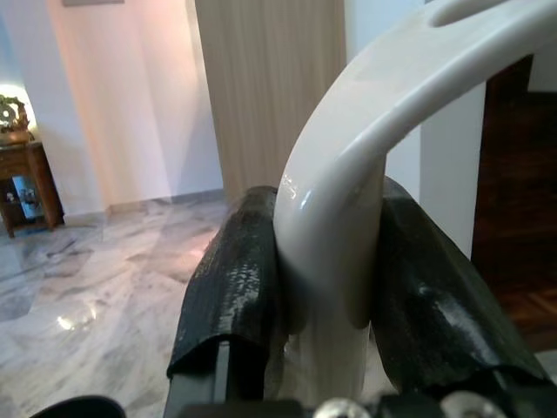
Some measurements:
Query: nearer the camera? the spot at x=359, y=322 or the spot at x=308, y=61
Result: The spot at x=359, y=322
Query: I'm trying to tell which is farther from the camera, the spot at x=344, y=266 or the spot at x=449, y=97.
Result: The spot at x=449, y=97
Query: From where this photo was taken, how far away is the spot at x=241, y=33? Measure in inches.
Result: 39 in
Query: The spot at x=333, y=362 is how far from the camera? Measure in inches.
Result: 3 in
